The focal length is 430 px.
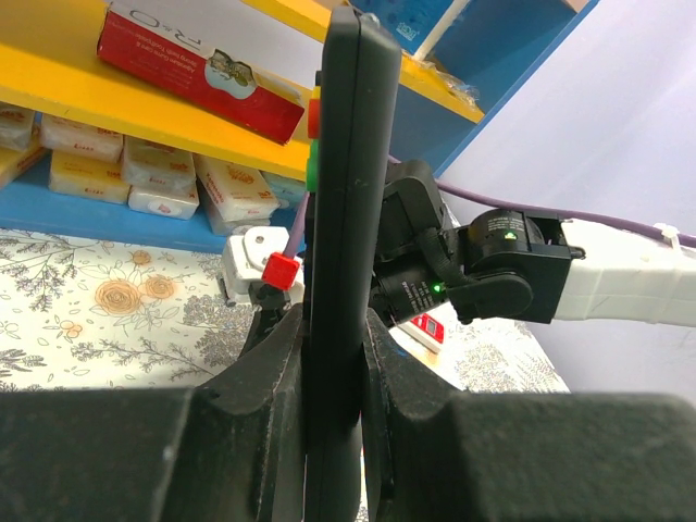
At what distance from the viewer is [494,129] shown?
96.9 centimetres

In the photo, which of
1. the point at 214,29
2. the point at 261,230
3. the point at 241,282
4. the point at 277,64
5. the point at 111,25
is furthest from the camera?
the point at 277,64

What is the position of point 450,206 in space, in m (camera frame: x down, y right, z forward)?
(-0.144, 0.273, 1.046)

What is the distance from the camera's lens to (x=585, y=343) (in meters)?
0.789

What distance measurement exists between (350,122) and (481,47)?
0.482 m

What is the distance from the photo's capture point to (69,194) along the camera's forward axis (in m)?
0.417

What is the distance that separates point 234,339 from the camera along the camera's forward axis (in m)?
0.435

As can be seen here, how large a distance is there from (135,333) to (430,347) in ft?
1.269

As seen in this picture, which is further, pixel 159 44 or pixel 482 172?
pixel 482 172

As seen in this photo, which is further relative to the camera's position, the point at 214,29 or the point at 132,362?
the point at 214,29

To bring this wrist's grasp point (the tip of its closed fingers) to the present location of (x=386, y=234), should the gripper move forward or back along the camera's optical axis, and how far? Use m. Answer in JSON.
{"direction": "forward", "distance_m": 0.151}

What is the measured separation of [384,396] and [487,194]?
0.974 m

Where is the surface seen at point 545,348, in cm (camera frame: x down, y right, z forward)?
(16.7, 41.1, 84.6)

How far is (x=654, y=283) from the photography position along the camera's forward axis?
0.275 meters

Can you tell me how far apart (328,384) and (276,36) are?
0.820 m

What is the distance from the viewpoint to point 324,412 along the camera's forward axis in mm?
102

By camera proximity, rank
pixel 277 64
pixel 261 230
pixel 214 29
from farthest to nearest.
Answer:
1. pixel 277 64
2. pixel 214 29
3. pixel 261 230

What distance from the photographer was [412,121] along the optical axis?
21.45 inches

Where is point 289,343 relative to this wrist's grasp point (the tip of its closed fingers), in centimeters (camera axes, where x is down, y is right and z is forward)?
(0.1, -1.1, -4.4)

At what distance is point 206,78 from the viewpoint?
1.269ft

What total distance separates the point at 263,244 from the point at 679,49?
0.822 m

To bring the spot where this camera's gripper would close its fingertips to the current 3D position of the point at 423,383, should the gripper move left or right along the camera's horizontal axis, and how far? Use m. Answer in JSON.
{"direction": "right", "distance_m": 0.017}

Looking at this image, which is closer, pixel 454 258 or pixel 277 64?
pixel 454 258

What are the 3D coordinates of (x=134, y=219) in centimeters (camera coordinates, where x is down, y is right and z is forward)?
(-4.8, -21.6, 44.6)

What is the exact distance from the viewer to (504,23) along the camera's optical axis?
1.473 feet

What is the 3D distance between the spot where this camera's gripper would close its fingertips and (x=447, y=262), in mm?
171
